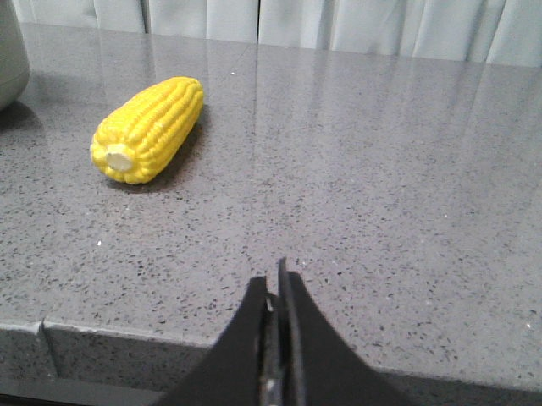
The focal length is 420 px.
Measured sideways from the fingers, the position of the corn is 8.8 cm left.
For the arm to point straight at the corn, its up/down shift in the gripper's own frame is 0.9 cm up.
